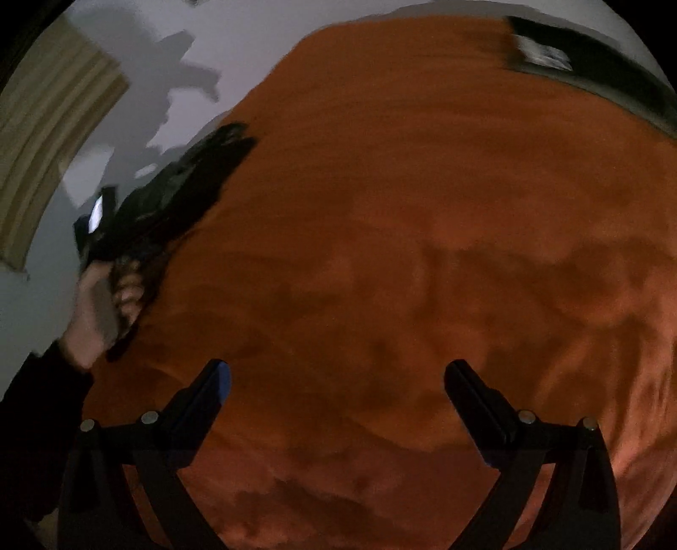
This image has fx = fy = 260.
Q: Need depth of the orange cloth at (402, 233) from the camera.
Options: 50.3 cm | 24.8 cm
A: 24.8 cm
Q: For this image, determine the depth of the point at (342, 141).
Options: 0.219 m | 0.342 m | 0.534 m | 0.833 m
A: 0.342 m
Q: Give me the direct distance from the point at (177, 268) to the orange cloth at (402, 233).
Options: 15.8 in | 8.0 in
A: 15.8 in
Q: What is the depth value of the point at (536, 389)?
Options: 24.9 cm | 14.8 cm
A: 14.8 cm
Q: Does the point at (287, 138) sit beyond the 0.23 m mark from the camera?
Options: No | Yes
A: Yes
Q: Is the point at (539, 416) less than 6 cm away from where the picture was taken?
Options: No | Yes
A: No
